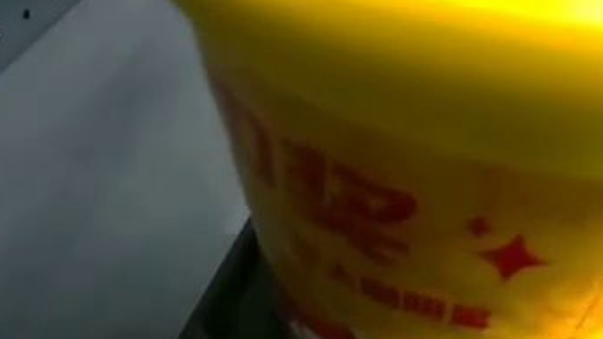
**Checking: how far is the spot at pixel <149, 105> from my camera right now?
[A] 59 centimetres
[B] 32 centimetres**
B

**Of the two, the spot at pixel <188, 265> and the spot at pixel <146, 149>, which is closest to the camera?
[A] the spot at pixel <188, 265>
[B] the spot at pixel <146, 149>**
A

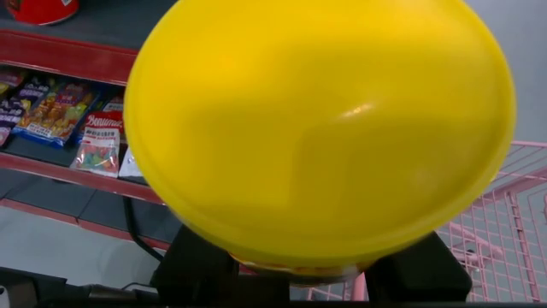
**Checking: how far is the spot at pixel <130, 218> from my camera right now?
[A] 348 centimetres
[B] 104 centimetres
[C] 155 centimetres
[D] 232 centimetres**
B

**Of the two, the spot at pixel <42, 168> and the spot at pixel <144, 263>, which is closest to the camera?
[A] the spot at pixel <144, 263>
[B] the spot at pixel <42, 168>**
B

